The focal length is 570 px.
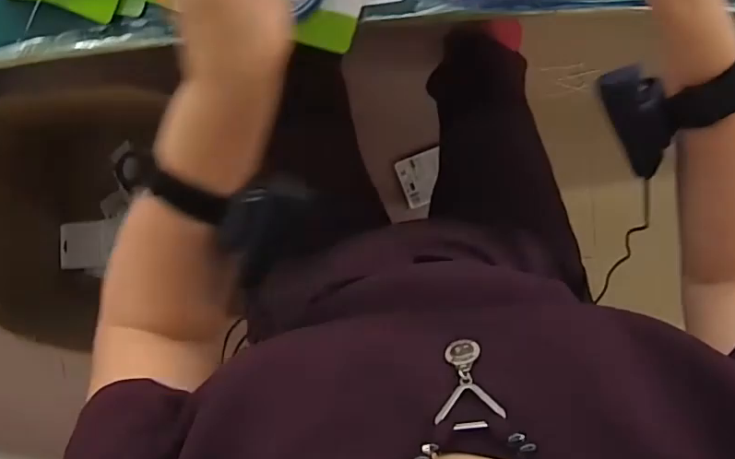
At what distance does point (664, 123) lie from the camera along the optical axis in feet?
1.036

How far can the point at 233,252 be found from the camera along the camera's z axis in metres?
0.331

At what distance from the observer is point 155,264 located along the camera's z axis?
1.098 ft

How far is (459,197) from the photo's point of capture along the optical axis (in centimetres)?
68.4

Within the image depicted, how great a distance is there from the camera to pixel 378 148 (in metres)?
1.127

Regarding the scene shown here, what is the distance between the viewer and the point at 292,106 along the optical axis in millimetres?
596

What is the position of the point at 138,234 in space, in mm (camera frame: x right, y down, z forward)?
(-141, 8, 332)

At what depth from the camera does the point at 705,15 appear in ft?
0.831

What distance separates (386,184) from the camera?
114.7 cm

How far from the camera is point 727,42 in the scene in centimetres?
26.2

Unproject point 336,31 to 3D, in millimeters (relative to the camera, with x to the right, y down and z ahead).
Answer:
(-25, -160, 438)
